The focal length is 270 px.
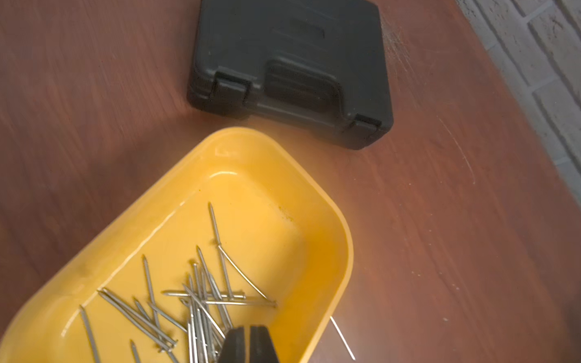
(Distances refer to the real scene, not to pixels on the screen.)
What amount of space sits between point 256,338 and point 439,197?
0.41 metres

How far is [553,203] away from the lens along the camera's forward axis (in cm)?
56.4

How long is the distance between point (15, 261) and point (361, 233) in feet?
1.13

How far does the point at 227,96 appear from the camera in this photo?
0.27 m

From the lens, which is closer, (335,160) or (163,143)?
(163,143)

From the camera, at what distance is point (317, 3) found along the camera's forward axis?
34.0cm

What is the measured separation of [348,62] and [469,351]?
14.08 inches

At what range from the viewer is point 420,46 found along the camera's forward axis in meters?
0.54

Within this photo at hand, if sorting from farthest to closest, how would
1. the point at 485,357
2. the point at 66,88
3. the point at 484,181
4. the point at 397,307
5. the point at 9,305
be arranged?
the point at 484,181 > the point at 485,357 > the point at 397,307 > the point at 66,88 > the point at 9,305

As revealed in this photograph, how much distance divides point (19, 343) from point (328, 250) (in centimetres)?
23.6

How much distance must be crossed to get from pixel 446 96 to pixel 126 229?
1.794 ft

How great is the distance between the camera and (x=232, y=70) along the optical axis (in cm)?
25.7

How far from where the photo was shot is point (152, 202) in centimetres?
19.5

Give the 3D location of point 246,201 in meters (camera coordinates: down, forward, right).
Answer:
(0.020, 0.291, -0.048)

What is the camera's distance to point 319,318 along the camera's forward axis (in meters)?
0.22

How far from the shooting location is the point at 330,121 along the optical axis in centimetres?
31.9

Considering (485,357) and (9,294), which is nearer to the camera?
(9,294)

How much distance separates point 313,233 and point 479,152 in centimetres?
37.9

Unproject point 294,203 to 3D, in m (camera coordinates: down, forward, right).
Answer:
(0.021, 0.285, 0.002)

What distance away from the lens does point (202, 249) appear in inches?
10.05

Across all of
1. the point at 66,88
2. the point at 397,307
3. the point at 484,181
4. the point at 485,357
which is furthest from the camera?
the point at 484,181

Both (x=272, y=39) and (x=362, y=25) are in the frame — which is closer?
(x=272, y=39)

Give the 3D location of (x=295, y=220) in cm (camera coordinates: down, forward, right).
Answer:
(4.0, 30.2, 0.3)
